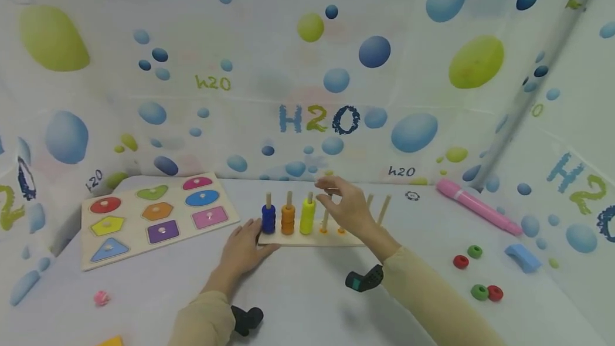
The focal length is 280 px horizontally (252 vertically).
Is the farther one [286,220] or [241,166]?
[241,166]

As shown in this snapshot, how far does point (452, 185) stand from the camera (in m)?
0.783

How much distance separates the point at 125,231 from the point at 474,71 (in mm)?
857

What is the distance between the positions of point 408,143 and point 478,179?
0.290 meters

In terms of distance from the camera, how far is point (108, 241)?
58.2 cm

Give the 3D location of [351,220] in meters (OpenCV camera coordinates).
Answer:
(0.073, 0.086, 0.464)

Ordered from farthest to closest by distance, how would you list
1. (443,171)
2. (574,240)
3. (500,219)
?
(443,171), (500,219), (574,240)

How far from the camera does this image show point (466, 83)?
637 mm

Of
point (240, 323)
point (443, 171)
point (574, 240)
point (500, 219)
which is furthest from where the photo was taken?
point (443, 171)

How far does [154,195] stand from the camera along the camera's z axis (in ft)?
2.299

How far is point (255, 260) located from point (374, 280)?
235mm

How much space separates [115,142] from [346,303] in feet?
2.282

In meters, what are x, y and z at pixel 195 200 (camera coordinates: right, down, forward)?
(-0.271, 0.075, 0.693)

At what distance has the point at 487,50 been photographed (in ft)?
1.934

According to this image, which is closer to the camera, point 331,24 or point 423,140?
point 331,24

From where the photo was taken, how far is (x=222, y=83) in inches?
24.75

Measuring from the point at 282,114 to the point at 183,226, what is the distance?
35.5 cm

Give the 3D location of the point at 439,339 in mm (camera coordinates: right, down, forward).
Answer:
(174, 243, 370)

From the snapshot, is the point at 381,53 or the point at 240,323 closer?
the point at 240,323

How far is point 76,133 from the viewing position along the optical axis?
637 millimetres

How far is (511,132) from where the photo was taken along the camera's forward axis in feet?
2.382

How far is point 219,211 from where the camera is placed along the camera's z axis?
2.210 feet

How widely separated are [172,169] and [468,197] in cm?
81.4
